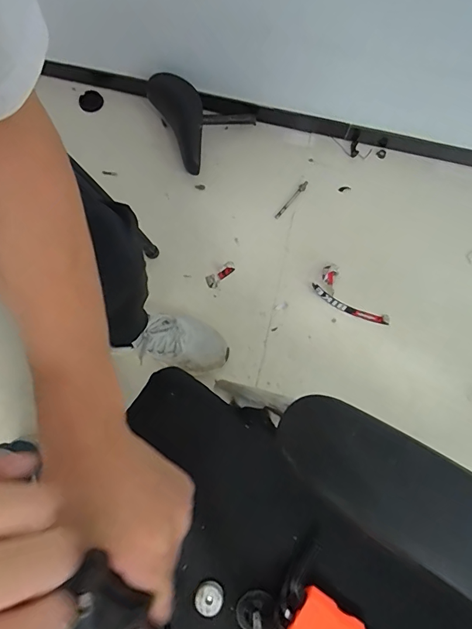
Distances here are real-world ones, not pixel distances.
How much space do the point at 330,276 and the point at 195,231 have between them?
30.5cm

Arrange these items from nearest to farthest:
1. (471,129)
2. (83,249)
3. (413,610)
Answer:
(83,249) → (413,610) → (471,129)

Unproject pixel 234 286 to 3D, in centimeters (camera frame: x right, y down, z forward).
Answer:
(-0.3, -5.9, 86.3)

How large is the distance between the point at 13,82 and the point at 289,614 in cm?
41.1

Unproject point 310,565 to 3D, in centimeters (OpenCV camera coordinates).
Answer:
(5.7, 19.1, 33.0)

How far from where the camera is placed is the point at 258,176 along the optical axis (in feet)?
3.083

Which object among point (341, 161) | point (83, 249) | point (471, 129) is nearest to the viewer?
point (83, 249)

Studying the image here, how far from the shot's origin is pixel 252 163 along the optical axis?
3.114ft

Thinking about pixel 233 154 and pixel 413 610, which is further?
pixel 233 154

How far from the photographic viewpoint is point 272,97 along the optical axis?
80.9cm

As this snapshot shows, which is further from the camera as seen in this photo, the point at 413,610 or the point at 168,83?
the point at 168,83

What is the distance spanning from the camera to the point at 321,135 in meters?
0.937

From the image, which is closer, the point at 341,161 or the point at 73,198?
the point at 73,198

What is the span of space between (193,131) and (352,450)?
822mm

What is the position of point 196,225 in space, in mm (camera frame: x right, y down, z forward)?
(-87, -196, 902)

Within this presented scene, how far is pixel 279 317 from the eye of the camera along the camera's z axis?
847 mm

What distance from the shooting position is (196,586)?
0.335 m

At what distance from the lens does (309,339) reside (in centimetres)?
83.6

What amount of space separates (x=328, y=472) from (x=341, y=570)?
0.641 ft

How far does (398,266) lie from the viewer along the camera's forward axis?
0.942 m

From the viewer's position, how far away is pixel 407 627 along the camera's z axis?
0.334 m

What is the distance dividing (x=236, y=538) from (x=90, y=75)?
98.3 cm

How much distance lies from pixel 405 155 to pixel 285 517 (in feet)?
2.909
